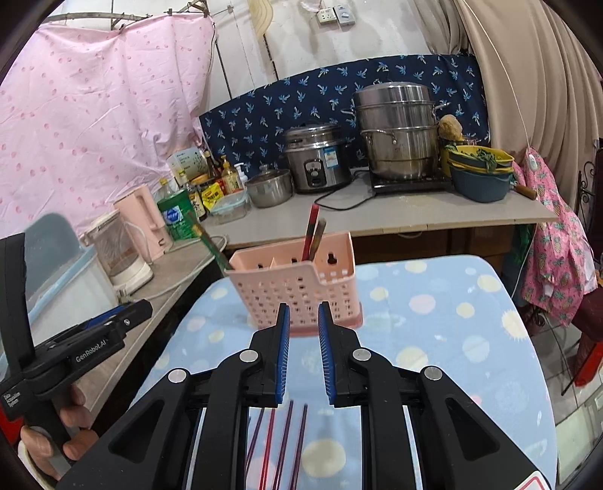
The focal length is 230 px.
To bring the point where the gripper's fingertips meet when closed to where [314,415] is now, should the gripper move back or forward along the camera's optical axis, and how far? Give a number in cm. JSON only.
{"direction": "forward", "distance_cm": 12.2}

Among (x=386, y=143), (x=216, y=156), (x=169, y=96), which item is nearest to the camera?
(x=386, y=143)

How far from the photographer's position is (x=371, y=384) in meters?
0.06

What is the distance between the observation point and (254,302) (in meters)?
0.36

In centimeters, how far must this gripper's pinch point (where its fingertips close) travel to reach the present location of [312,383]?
22.2

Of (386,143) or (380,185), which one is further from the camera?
(380,185)

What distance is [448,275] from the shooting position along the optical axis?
39.7 centimetres

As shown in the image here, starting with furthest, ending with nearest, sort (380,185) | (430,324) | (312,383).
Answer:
(380,185) → (430,324) → (312,383)

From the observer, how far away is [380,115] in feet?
1.95

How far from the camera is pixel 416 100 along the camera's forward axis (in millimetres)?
526

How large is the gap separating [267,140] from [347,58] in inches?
23.79

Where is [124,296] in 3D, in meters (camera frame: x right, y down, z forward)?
(-0.459, 0.110, 0.467)

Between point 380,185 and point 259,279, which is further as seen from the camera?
point 380,185

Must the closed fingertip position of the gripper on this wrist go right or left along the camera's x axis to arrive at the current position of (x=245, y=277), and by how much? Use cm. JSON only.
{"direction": "left", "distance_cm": 8.4}

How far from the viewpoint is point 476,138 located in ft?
2.09

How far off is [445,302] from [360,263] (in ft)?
1.20

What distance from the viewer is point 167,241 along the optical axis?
0.72 meters

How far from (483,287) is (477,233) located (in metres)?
0.34

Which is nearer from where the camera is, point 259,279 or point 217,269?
point 259,279

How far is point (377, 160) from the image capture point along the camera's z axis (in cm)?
70.6

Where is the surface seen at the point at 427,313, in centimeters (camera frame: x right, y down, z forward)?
(20.6, 10.0, 34.1)

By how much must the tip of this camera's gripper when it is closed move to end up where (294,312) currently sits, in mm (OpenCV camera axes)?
(-14, 54, 225)

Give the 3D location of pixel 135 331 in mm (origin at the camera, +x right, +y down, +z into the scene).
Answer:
(-356, 165, 381)

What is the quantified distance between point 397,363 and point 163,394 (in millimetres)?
310

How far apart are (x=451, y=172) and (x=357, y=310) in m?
0.59

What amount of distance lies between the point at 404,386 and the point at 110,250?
0.84 m

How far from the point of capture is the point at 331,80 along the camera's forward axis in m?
0.83
